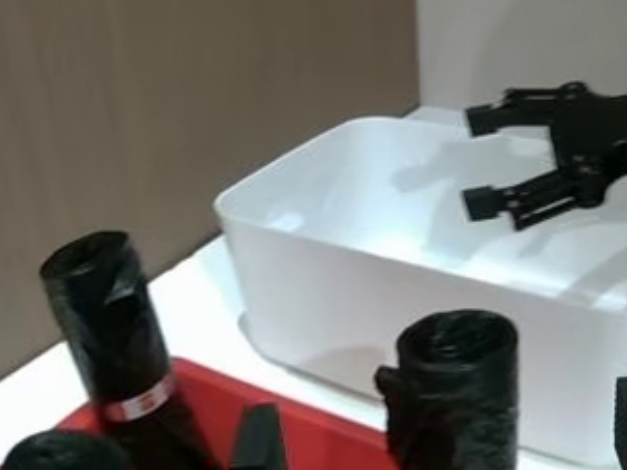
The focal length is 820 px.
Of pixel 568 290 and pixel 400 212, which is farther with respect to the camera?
pixel 400 212

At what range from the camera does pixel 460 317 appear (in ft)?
1.06

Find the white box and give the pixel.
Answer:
(433,301)

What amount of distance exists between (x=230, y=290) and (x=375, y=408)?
18.2 cm

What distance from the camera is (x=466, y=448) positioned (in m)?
0.31

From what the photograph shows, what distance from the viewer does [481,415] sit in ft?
0.99

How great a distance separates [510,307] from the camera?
43.2 centimetres

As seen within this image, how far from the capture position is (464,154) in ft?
2.06

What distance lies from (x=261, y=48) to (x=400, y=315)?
35.5 cm

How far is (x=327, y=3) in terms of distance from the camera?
0.81m

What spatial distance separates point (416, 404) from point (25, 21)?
15.40 inches

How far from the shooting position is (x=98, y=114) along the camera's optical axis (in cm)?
61.3

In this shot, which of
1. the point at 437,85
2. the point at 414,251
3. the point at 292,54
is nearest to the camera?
the point at 414,251

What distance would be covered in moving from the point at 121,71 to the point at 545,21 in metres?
0.48

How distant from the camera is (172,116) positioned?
0.67 m

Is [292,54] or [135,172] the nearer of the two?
[135,172]

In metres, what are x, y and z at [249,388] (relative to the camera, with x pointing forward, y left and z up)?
(0.446, 0.032, -0.079)

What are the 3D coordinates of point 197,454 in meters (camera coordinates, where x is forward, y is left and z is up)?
(0.425, 0.056, -0.107)
